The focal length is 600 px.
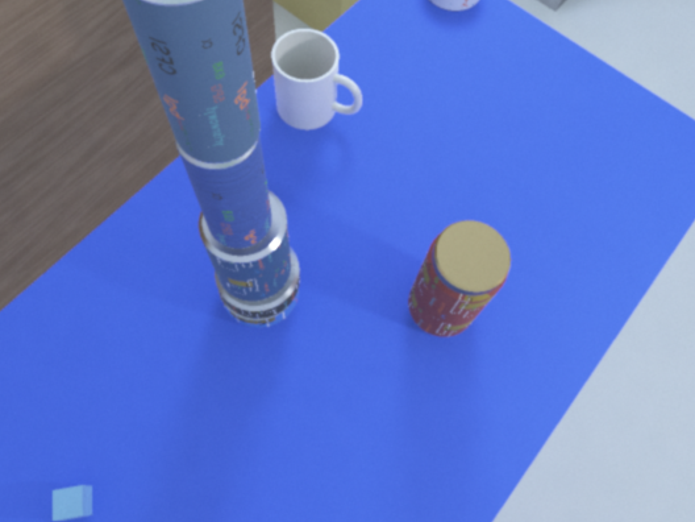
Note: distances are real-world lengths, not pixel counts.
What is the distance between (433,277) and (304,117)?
295 millimetres

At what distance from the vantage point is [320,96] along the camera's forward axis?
0.699 meters

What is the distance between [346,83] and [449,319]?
0.968 ft

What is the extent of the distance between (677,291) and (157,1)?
5.894 ft

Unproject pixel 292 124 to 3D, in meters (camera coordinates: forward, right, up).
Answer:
(0.749, -0.068, 0.170)

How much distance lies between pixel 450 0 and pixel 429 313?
1.525 ft

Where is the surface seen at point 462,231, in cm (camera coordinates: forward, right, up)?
(54.3, 10.5, 2.7)

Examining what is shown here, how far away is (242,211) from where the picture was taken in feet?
1.416

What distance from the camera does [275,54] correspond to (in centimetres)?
69.0

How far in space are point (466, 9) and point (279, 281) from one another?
1.693 ft

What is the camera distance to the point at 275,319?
639 millimetres

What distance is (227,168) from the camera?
1.227 ft

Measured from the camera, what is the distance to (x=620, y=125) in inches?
30.67

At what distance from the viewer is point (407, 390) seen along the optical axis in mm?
636

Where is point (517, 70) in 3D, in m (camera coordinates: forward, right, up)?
(0.805, 0.231, 0.257)

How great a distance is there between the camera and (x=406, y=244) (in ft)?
2.297

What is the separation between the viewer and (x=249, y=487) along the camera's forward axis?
0.594 m
